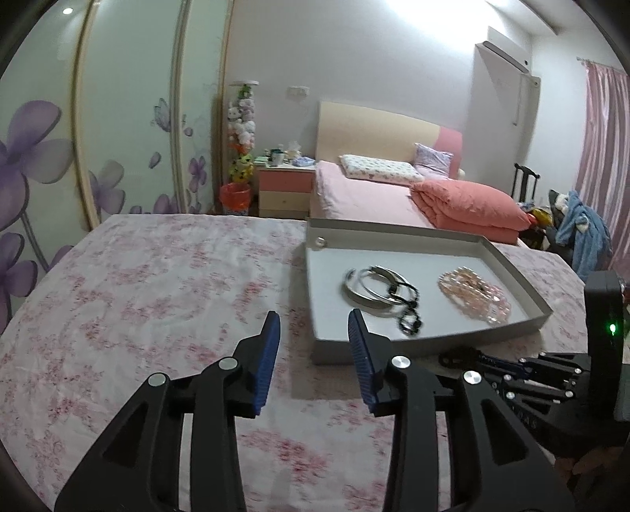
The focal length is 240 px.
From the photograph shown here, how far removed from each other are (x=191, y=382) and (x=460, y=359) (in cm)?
22.2

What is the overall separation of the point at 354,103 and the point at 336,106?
188 millimetres

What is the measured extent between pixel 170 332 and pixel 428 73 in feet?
8.707

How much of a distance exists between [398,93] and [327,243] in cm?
222.2

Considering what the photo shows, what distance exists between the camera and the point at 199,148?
5.058 feet

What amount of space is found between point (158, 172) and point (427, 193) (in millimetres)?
1588

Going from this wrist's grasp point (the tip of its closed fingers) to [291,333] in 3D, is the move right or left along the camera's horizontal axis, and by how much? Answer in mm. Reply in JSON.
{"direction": "left", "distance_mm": 20}

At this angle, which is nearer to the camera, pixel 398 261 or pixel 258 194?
pixel 398 261

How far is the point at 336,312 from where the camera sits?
9.36 inches

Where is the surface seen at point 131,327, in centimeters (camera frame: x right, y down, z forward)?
(-18.1, 7.0, 18.2)

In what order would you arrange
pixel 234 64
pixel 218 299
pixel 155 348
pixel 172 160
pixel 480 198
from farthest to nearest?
pixel 234 64, pixel 172 160, pixel 480 198, pixel 218 299, pixel 155 348

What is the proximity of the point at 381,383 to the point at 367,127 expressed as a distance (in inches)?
88.40

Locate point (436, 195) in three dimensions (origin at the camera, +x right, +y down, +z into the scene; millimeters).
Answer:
(695, -343, 1225)

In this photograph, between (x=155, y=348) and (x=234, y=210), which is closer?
(x=155, y=348)

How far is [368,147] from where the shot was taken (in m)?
2.014

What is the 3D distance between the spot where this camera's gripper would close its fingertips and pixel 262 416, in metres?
0.088

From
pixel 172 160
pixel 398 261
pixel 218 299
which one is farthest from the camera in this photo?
pixel 172 160

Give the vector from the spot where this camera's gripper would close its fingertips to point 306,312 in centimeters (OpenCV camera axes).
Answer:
(-0.7, 2.0, 10.5)

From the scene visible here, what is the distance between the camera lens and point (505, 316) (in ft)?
0.753

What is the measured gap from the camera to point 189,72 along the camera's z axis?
3.480 ft

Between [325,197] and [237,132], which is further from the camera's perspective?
[237,132]

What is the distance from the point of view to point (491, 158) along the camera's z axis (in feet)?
6.911

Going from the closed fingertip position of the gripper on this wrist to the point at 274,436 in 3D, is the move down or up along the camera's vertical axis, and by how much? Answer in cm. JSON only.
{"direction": "down", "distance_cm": 8.8}

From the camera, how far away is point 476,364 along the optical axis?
167 mm

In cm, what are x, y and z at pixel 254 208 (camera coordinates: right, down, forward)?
(-52.6, -41.6, 207.8)

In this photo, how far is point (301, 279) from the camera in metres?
0.278

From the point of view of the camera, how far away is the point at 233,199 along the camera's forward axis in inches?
71.97
